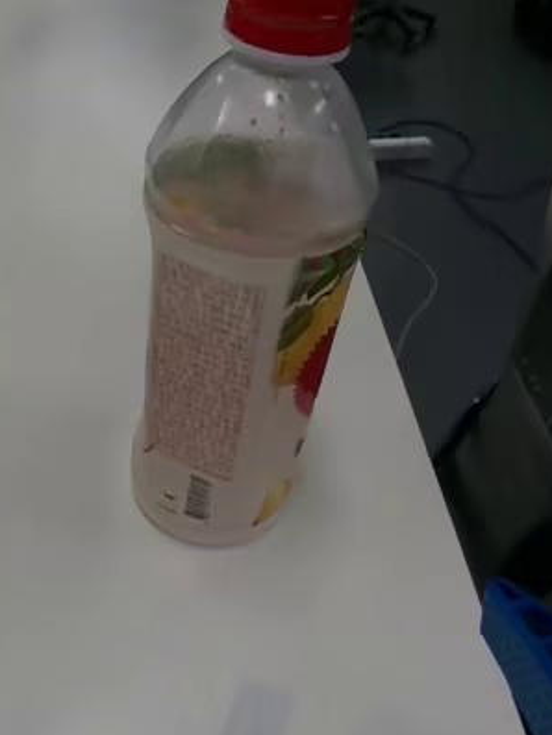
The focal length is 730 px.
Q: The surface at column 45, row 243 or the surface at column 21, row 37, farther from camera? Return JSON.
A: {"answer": "surface at column 21, row 37"}
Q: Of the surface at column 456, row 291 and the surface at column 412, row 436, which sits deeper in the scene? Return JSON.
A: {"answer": "surface at column 456, row 291"}
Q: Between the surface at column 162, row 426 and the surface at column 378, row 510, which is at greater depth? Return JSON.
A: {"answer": "surface at column 378, row 510"}
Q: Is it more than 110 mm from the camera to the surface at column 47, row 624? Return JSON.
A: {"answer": true}
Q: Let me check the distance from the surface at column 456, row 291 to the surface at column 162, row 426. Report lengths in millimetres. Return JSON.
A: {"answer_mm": 1675}
